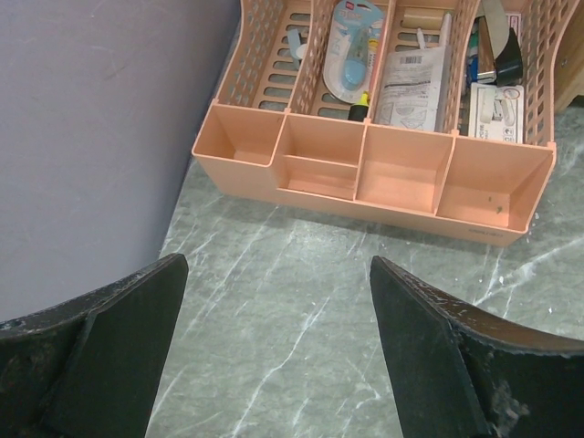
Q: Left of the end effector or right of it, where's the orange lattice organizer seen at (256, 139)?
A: left
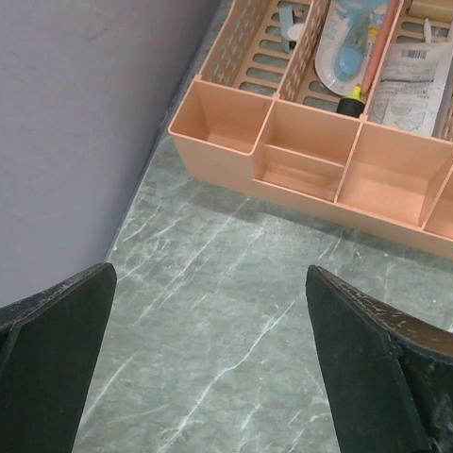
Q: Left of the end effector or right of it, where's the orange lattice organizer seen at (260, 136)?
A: right
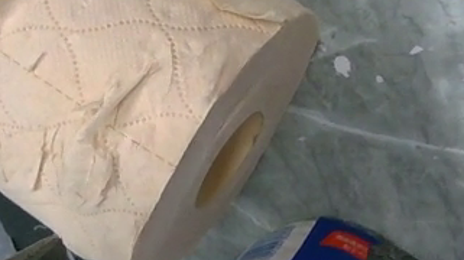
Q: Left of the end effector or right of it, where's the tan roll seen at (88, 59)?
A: left
